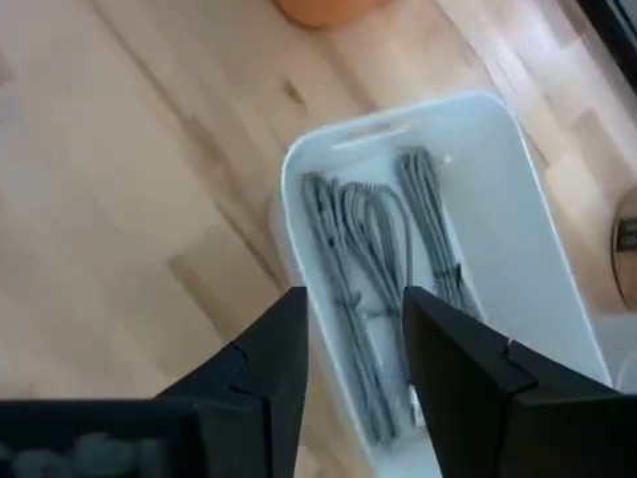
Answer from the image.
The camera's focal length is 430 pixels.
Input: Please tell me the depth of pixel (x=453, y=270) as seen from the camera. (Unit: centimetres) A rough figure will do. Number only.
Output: 28
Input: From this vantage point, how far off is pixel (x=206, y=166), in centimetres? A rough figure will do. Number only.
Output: 26
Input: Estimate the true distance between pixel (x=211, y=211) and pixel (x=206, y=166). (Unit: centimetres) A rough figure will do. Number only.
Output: 3
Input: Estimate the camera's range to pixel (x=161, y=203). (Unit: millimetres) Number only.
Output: 253
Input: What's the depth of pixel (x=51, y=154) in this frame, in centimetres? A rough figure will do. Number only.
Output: 24
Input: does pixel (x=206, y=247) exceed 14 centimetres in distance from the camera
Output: yes
